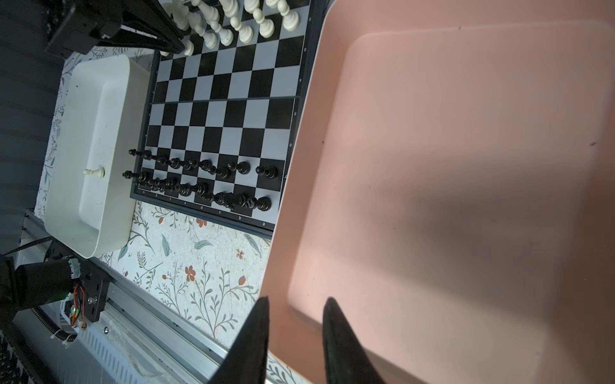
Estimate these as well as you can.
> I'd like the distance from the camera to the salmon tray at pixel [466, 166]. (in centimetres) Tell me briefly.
Around 15 centimeters.
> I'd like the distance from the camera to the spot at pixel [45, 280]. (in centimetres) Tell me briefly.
Around 33 centimeters.
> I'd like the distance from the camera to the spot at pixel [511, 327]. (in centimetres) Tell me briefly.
Around 14 centimeters.
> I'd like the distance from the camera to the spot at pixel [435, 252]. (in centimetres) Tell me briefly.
Around 16 centimeters.
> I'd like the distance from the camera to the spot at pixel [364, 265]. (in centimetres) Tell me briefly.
Around 18 centimeters.
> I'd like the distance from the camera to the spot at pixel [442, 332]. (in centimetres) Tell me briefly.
Around 15 centimeters.
